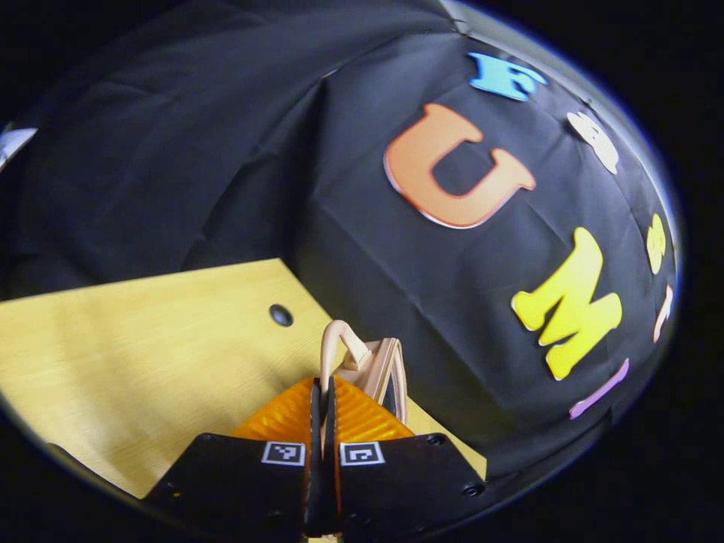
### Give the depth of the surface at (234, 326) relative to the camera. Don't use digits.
twenty-eight centimetres

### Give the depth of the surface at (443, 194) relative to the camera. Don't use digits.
forty-one centimetres

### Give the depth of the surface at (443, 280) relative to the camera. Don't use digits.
forty-three centimetres

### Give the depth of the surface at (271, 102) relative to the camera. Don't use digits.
thirty-four centimetres

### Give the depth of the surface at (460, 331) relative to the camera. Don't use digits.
forty-four centimetres

